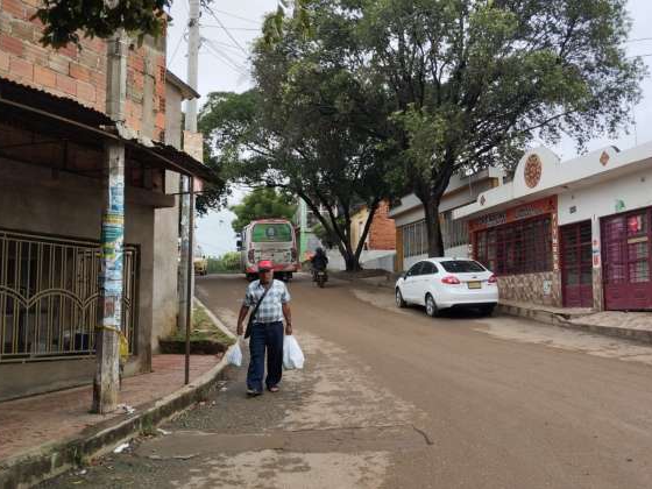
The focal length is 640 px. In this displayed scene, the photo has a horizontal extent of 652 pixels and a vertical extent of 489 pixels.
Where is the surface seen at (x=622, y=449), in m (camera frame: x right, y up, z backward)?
(2.32, -1.61, -4.88)

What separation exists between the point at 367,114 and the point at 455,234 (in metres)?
6.37

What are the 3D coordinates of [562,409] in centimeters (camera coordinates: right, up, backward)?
(238, -166, -629)

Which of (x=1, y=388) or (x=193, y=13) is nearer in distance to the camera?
(x=1, y=388)

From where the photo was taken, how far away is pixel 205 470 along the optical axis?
487 centimetres

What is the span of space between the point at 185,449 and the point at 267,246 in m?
21.2

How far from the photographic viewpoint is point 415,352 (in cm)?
1055

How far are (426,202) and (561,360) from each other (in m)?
12.9

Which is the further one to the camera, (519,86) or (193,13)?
(519,86)

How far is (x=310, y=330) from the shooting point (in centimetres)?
1383

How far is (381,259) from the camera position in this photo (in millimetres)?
34881

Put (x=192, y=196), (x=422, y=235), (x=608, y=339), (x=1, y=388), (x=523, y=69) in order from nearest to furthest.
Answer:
1. (x=1, y=388)
2. (x=192, y=196)
3. (x=608, y=339)
4. (x=523, y=69)
5. (x=422, y=235)

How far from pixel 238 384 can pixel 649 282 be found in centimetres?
967

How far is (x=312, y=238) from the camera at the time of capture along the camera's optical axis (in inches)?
2251

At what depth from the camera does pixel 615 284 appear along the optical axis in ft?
48.2

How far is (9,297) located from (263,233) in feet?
64.3

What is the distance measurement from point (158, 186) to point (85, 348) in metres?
2.55

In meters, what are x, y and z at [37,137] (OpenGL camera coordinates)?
(-3.20, 1.19, -7.31)

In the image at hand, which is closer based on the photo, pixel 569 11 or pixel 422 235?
pixel 569 11

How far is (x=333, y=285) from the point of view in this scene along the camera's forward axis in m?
26.1

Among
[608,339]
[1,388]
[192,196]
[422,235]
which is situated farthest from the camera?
[422,235]

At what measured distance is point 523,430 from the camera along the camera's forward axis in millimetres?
5558

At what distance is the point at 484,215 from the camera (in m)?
20.9
